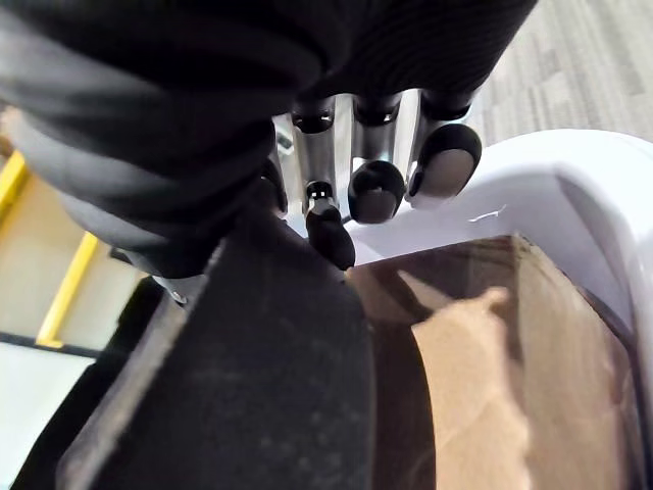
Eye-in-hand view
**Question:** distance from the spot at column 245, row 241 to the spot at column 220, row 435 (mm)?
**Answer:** 36 mm

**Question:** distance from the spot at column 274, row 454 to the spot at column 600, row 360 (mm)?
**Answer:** 96 mm

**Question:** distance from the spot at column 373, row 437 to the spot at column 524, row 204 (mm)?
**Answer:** 156 mm

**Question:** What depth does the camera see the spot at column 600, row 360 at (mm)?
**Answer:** 88 mm

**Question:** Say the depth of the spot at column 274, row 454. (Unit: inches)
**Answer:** 2.0 in

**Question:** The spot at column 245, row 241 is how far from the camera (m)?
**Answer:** 0.064 m

